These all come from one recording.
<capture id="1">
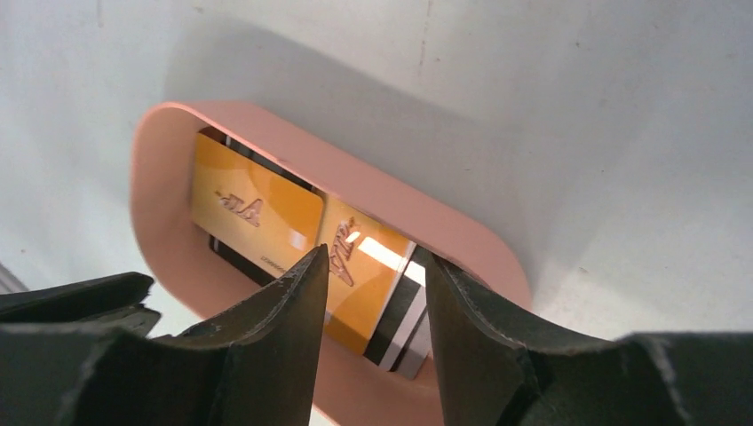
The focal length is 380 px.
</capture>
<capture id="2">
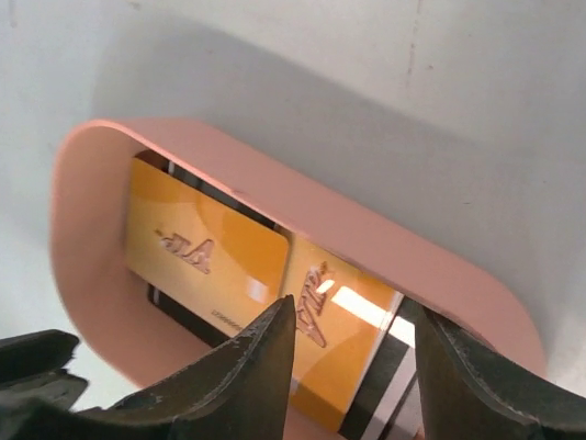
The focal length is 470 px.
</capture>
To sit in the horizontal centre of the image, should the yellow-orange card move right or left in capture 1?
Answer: right
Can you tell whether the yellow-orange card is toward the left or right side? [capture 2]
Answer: left
